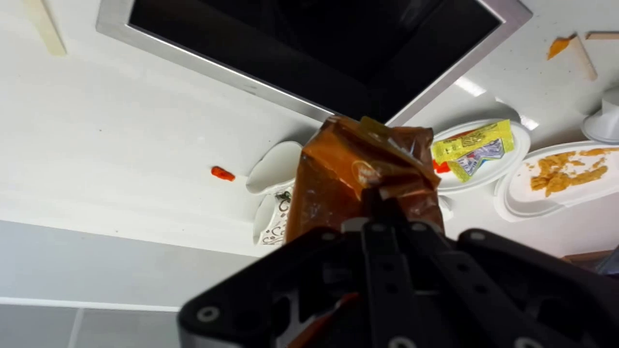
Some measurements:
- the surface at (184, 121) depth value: 34.9 cm
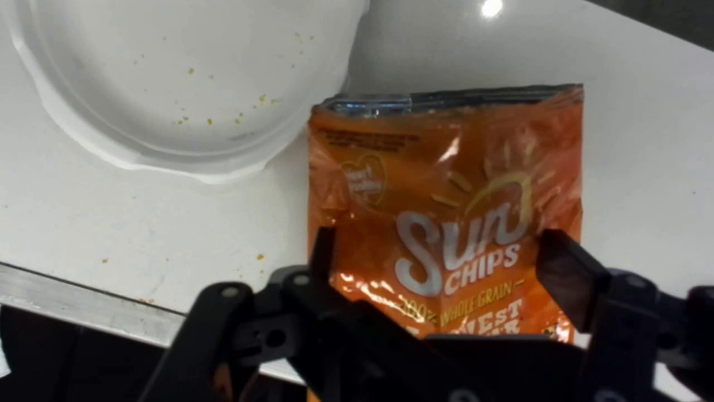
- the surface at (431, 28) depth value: 19.2 cm
